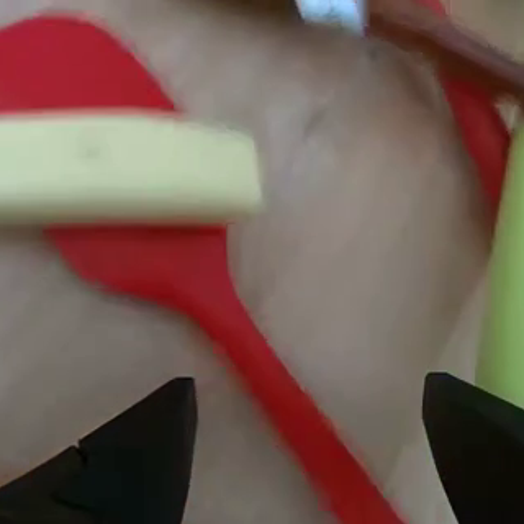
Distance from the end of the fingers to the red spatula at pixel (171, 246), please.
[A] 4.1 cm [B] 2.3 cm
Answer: A
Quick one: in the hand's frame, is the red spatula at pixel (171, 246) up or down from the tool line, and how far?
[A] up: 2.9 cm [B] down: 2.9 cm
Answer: A
